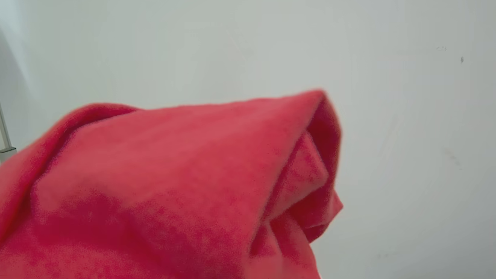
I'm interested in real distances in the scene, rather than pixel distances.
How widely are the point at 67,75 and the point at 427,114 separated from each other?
0.829m

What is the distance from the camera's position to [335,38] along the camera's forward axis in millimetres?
559

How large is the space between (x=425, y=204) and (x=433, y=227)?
5.2 centimetres

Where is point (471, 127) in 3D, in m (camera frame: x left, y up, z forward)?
(-0.374, 0.019, 0.522)

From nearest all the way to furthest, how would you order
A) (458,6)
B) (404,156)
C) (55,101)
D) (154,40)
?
(458,6)
(404,156)
(154,40)
(55,101)

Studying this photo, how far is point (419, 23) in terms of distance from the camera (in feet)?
1.696

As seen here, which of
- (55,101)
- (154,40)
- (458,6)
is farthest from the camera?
(55,101)

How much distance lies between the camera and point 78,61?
0.746 meters

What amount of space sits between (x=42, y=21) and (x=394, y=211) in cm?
94.9

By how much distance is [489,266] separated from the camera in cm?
55.7

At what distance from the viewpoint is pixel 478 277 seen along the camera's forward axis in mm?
567

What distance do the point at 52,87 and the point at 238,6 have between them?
1.876ft

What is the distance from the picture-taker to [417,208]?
0.576 meters

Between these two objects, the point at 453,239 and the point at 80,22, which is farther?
the point at 80,22

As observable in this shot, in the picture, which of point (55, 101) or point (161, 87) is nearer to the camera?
point (161, 87)

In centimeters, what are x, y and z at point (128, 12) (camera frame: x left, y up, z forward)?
(26.6, 28.0, 67.1)

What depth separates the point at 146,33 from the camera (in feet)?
2.198

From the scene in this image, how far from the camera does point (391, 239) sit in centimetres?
60.4

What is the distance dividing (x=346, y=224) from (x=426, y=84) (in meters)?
0.299

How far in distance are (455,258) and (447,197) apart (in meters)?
0.135

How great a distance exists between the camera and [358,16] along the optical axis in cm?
54.1

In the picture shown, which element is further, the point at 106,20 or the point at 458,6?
the point at 106,20

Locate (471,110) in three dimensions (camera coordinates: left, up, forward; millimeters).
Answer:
(-367, 46, 517)
